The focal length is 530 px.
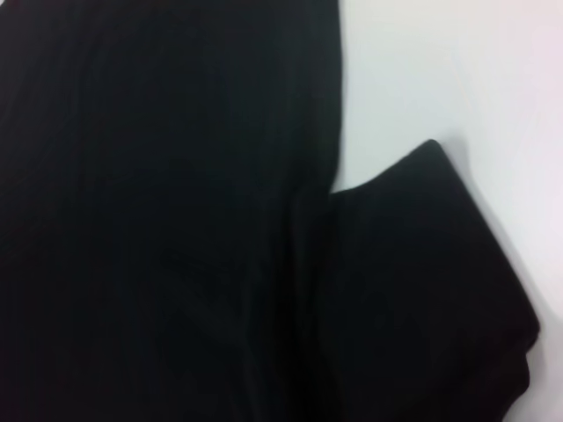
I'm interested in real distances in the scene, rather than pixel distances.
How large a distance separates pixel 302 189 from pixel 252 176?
37 mm

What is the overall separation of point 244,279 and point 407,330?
9.4 cm

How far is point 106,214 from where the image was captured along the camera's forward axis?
1.253 feet

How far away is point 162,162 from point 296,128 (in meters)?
0.110

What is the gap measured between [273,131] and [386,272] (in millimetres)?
112

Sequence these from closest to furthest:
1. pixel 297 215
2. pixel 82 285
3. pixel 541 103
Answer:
pixel 541 103 < pixel 297 215 < pixel 82 285

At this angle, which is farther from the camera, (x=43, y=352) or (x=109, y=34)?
(x=109, y=34)

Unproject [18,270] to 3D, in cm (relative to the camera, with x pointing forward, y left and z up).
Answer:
(43.1, 21.5, -4.6)

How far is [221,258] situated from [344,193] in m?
0.082

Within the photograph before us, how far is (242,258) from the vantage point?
0.956 ft

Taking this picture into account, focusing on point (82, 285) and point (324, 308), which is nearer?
point (324, 308)

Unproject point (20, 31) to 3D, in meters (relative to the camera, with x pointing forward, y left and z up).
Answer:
(0.580, 0.287, 0.196)

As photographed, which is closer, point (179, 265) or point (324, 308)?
point (324, 308)

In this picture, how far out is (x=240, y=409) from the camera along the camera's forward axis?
263 millimetres

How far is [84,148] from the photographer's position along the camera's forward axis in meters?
0.427

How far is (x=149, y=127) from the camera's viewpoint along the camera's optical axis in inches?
15.02

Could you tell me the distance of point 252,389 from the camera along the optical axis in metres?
0.258

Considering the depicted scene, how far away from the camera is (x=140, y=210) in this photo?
359mm

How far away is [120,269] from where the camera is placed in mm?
353

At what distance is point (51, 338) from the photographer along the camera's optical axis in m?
0.376

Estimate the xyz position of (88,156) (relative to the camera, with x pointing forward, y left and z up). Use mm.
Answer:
(419, 155, 44)

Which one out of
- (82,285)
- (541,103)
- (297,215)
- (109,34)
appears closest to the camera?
(541,103)

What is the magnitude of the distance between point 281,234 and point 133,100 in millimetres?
192
